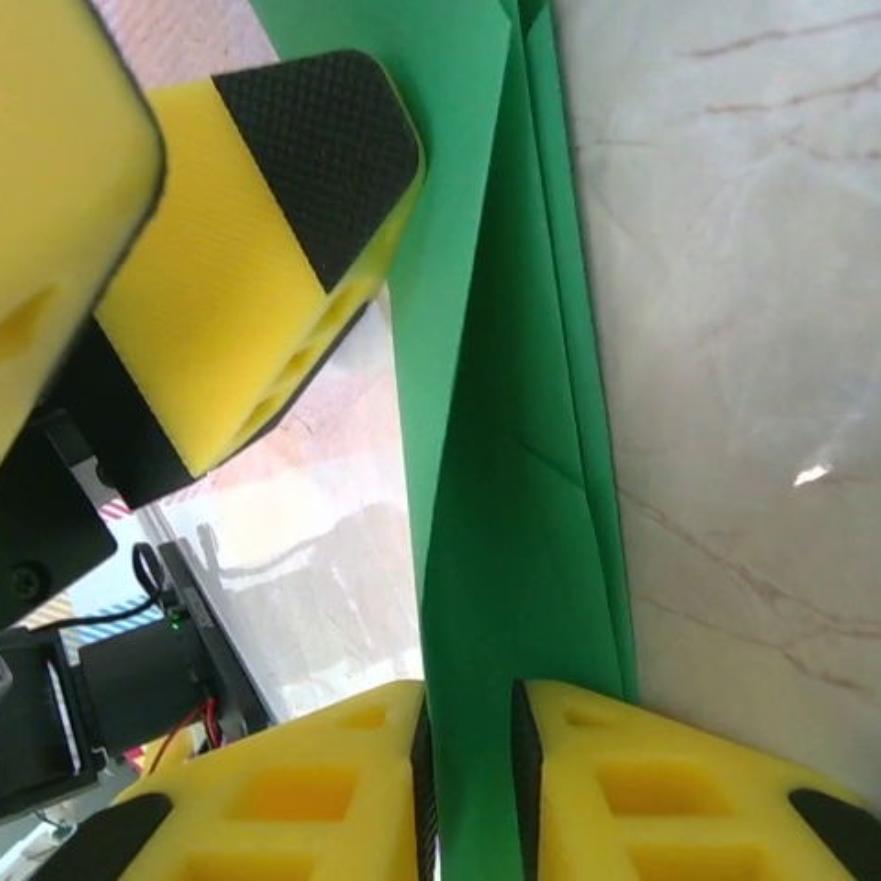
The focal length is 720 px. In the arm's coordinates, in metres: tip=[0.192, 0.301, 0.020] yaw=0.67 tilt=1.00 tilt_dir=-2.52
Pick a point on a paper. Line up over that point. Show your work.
Paper: at (507, 463)
Where the gripper would land: (497, 705)
Error right in the image ≈ -0.006 m
Error up in the image ≈ 0.031 m
Image right, in the arm's axes = (cos(yaw), sin(yaw)) = (cos(0.67), sin(0.67)) = (0.784, 0.621)
Image up, in the arm's axes = (-sin(yaw), cos(yaw)) = (-0.621, 0.784)
Move = error right * image right + error up * image up = -0.006 * (0.784, 0.621) + 0.031 * (-0.621, 0.784) = (-0.024, 0.021) m
New position = tip + move = (0.192, 0.301) + (-0.024, 0.021) = (0.168, 0.322) m
Length of the move = sqrt((-0.024)^2 + 0.021^2) = 0.032 m
Already lined up (within 0.02 m)? 0.032 >= 0.02, so no
